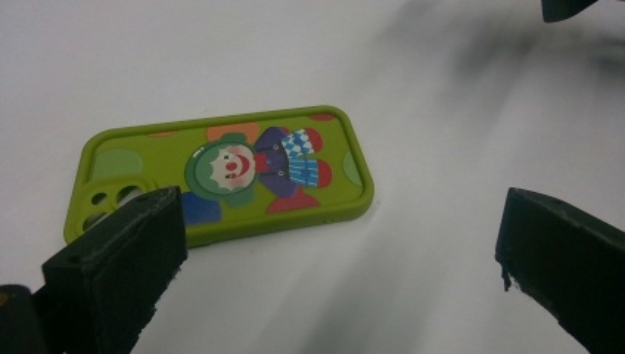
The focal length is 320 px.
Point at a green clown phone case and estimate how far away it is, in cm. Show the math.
Position in the image: (267, 170)
Endpoints: (72, 196), (364, 164)
Apparent size = sqrt((364 - 72)**2 + (196 - 164)**2) = 294 px
True size ~ 14.8 cm
Distance from the camera = focal length * true size / apparent size = 320 * 14.8 / 294 = 16.1 cm
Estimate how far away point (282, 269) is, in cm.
15.2
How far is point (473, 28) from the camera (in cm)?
28.8
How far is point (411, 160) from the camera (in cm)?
19.6
